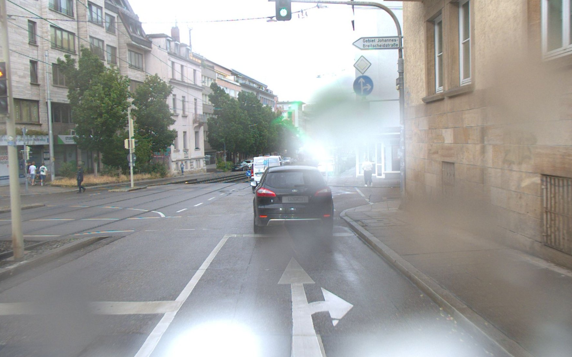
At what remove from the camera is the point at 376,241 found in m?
9.72

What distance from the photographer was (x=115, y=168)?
49925mm

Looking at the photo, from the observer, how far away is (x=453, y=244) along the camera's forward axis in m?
8.80

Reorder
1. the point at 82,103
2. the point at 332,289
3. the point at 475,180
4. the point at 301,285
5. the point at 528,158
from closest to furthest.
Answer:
the point at 332,289, the point at 528,158, the point at 475,180, the point at 301,285, the point at 82,103

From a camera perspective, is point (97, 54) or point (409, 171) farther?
point (97, 54)

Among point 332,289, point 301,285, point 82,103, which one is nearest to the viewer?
point 332,289

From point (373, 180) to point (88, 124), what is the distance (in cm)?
2549

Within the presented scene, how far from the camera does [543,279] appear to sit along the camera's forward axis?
6055 millimetres

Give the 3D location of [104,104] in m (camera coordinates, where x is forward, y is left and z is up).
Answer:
(44.53, 15.38, 5.98)

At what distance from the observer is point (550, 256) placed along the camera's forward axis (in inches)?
285

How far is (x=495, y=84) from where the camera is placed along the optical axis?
881 centimetres

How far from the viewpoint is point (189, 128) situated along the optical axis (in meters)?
68.9

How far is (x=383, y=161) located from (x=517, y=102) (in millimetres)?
23771

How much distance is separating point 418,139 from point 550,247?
6.87 meters

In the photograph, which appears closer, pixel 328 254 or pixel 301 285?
pixel 328 254

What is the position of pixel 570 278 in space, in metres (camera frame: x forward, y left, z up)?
(5.97, -3.23, -1.09)

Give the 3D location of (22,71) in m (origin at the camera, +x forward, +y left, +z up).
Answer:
(42.37, 21.19, 8.27)

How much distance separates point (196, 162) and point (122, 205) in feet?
161

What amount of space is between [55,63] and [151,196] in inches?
981

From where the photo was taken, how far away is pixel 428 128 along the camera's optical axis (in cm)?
1285

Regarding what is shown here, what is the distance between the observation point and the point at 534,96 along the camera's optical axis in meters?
7.47

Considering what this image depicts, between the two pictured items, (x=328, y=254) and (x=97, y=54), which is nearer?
(x=328, y=254)

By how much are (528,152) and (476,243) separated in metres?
1.81
